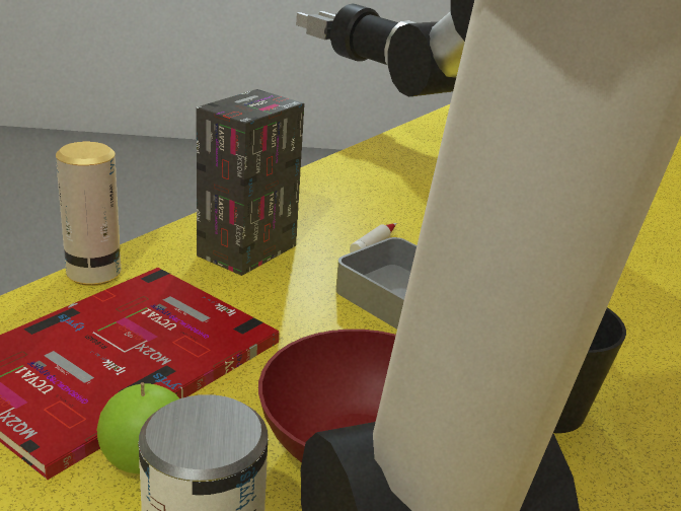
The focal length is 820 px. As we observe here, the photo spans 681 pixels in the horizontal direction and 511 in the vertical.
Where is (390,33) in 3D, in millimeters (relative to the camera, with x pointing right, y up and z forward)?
(72, 319, 1187)

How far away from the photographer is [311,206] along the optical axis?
3.383ft

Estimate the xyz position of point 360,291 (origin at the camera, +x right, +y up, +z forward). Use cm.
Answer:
(2.0, -3.6, 81.9)

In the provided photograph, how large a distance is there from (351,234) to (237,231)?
17.2 cm

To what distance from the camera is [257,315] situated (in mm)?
798

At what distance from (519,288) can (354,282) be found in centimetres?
53.0

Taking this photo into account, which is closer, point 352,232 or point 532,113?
point 532,113

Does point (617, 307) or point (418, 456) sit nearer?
point (418, 456)

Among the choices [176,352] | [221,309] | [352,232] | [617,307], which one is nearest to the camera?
[176,352]

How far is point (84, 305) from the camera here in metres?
0.768

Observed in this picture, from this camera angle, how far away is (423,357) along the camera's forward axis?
1.107ft

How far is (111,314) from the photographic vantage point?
758 millimetres

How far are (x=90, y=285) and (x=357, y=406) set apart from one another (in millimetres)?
313

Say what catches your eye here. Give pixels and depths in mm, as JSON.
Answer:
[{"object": "can", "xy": [89, 212], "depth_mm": 783}, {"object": "marker", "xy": [373, 236], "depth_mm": 930}, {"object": "book", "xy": [91, 360], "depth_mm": 694}, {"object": "box", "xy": [247, 178], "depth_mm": 816}]

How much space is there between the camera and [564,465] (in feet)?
1.358

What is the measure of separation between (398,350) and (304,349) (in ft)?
1.050

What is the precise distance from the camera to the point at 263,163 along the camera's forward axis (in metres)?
0.830

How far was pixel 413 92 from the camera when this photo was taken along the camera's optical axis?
3.779 feet
